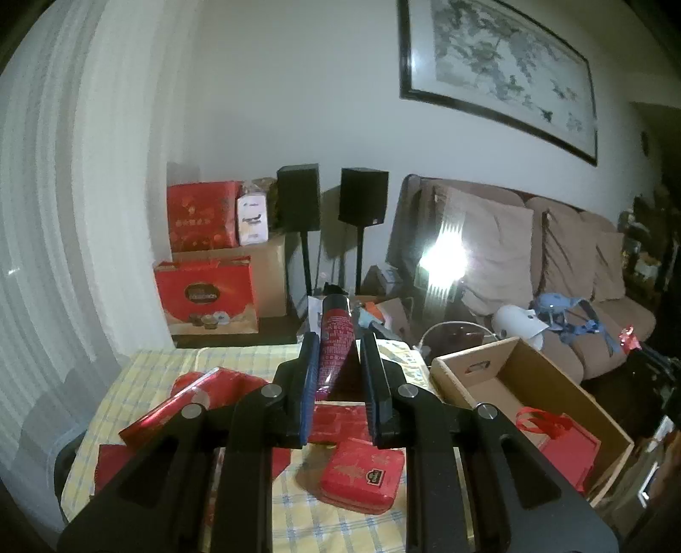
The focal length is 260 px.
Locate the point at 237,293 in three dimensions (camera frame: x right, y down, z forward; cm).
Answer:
(-30.0, 6.0, 73.8)

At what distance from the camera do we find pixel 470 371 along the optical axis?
0.455m

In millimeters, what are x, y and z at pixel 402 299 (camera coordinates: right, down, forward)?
(238, 95, 956)

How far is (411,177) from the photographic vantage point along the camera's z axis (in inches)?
43.79

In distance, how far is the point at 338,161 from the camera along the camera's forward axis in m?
1.090

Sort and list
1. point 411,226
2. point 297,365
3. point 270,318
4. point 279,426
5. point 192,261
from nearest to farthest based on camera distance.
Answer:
1. point 279,426
2. point 297,365
3. point 192,261
4. point 270,318
5. point 411,226

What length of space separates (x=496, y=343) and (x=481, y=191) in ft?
2.762

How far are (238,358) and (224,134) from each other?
3.268 ft

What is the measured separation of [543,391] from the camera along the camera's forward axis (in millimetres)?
369

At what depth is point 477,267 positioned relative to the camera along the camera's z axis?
91.1cm

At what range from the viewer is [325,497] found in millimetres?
202

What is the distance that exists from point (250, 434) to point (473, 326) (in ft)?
2.098

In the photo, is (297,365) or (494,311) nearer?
(297,365)

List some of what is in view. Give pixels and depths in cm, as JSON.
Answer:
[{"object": "dark red tube-like pack", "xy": [335, 344], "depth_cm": 11.6}, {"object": "cardboard box", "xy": [527, 385], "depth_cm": 41.4}, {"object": "square red pouch", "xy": [364, 474], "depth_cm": 20.3}]

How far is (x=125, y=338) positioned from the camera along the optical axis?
1.449ft

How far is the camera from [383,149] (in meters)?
1.081

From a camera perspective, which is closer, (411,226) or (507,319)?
(507,319)

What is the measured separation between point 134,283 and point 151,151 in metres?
0.391
